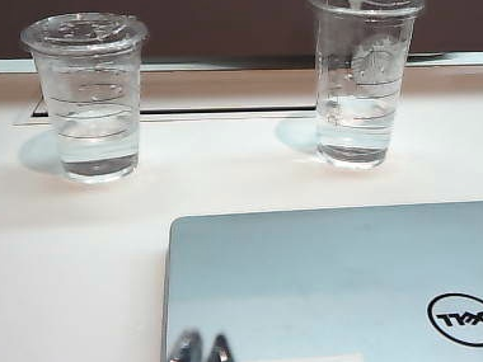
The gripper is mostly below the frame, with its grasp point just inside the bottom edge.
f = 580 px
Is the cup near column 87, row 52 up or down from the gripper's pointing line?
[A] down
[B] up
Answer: A
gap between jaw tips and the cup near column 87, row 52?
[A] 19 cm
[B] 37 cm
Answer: B
